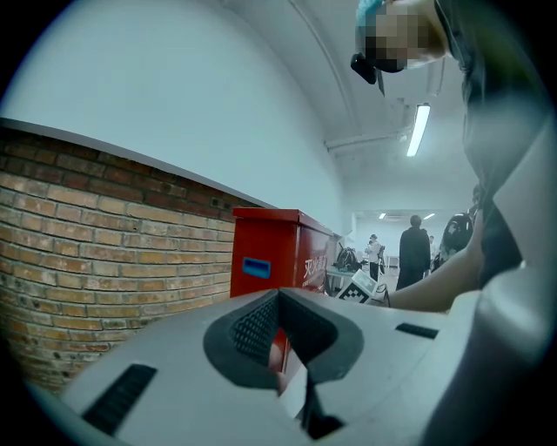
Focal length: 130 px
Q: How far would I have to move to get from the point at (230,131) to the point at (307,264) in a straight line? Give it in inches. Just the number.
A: 26.3
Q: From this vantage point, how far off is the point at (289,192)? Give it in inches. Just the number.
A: 39.9
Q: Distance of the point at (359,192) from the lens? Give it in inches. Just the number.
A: 122.9
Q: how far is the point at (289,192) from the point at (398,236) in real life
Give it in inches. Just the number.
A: 175.2
